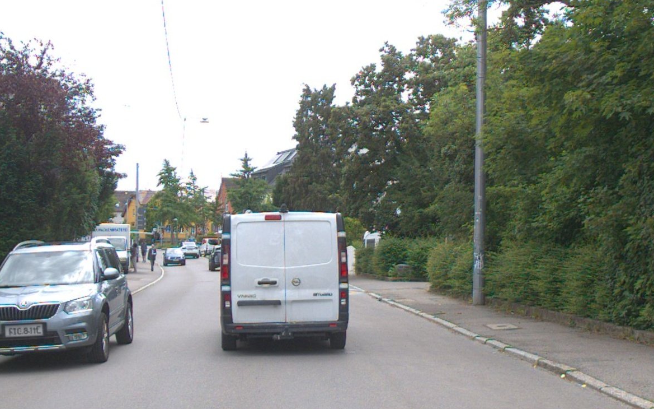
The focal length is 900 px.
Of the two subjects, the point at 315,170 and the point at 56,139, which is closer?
the point at 56,139

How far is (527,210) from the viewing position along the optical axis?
774 inches

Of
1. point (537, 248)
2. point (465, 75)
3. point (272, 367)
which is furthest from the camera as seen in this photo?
point (465, 75)

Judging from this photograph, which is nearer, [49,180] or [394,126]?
[49,180]

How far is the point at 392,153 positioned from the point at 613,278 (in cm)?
2703

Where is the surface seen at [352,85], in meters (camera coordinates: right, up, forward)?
(1.24, 5.62, 44.97)

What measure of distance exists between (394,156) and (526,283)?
2384cm

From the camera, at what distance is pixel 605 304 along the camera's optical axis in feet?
51.9

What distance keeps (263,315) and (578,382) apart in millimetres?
4220

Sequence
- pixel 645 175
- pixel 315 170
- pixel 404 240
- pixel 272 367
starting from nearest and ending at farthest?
pixel 272 367
pixel 645 175
pixel 404 240
pixel 315 170

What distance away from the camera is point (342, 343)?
42.3 ft

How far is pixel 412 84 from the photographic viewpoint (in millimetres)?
43201

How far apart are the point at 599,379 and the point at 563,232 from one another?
9180 millimetres

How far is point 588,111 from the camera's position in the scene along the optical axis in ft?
49.9

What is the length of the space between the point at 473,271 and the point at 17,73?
13.4m

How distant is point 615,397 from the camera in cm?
942

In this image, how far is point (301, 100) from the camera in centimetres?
7578

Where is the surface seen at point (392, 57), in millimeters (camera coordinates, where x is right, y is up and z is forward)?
(3131, 6701, 43629)

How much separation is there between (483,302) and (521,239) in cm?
216

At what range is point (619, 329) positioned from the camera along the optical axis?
14853mm

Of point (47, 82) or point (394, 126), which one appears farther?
point (394, 126)

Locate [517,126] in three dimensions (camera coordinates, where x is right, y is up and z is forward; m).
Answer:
(4.40, 1.72, 21.05)

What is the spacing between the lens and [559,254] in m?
18.5
